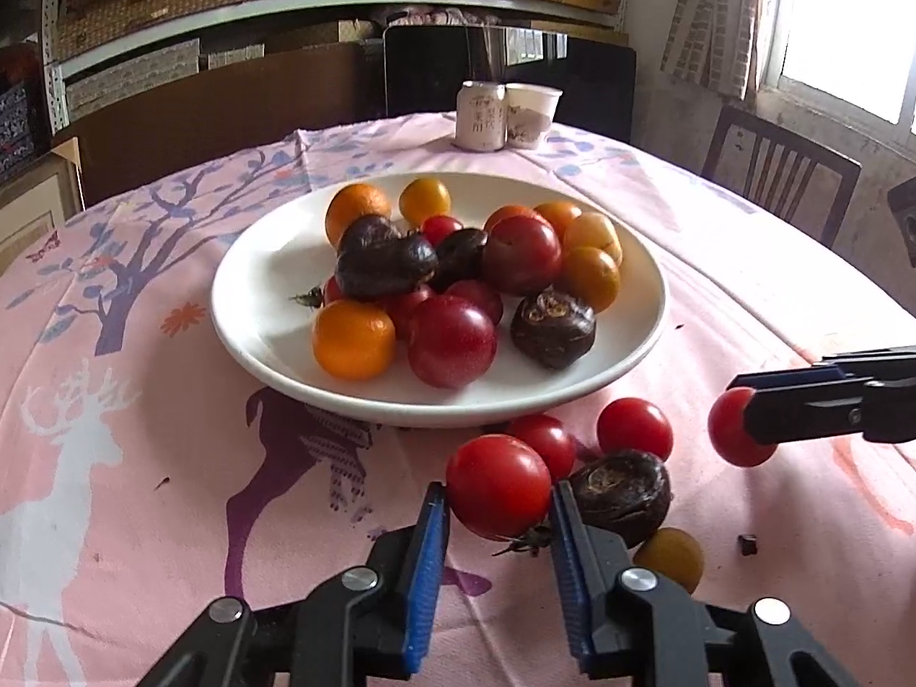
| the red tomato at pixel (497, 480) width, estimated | 3 centimetres |
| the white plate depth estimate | 25 centimetres |
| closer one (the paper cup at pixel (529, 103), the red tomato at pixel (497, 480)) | The red tomato |
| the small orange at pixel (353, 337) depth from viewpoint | 17 centimetres |
